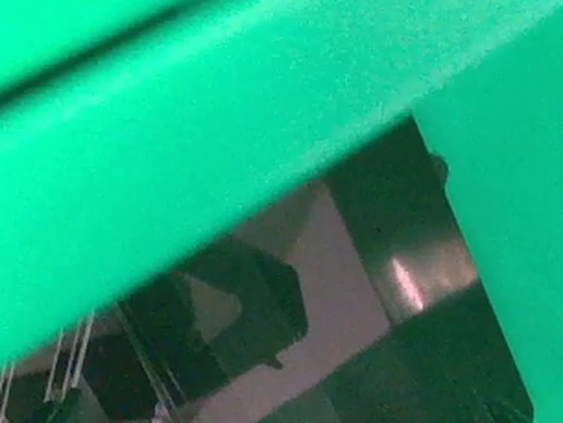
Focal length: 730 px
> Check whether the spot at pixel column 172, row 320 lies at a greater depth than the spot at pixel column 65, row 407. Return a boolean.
True
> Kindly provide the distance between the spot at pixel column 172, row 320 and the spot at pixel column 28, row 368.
Approx. 24 millimetres.
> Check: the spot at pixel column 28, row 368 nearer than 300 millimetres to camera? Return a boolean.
True
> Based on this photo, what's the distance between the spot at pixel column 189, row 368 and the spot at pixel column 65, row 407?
Approx. 37 millimetres.
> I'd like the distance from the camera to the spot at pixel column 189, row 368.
Approx. 122 millimetres.
